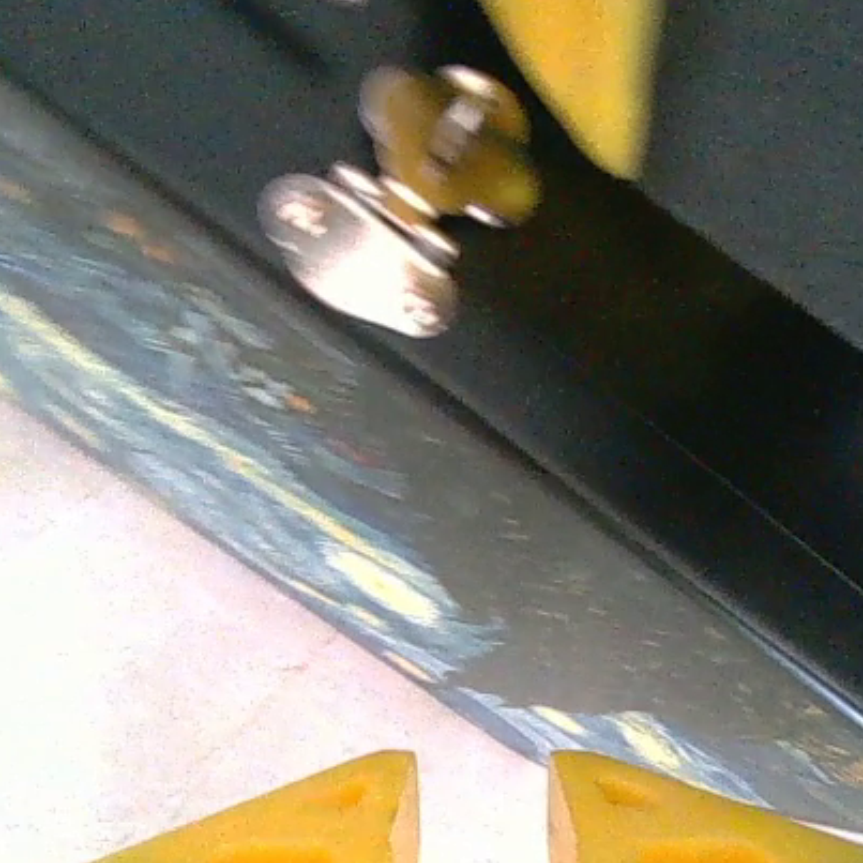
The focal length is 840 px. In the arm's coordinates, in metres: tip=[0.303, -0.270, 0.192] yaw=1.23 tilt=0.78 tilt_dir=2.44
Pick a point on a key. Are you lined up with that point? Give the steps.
Key: pixel (367, 249)
Where the gripper would land if lowered straight down: (292, 735)
Error right in the image: about -0.017 m, ignoring height (the point only appears right of the landing spot because of the viewpoint)
Error up in the image: about 0.059 m
Image right, in the arm's axes = (cos(yaw), sin(yaw)) = (cos(1.23), sin(1.23)) = (0.334, 0.942)
Image up, in the arm's axes = (-sin(yaw), cos(yaw)) = (-0.942, 0.334)
Move = error right * image right + error up * image up = -0.017 * (0.334, 0.942) + 0.059 * (-0.942, 0.334) = (-0.061, 0.004) m
Target = tip + move = (0.303, -0.270) + (-0.061, 0.004) = (0.242, -0.266) m
Length of the move = sqrt((-0.061)^2 + 0.004^2) = 0.061 m
Lined up (within 0.02 m)? 0.061 >= 0.02, so no
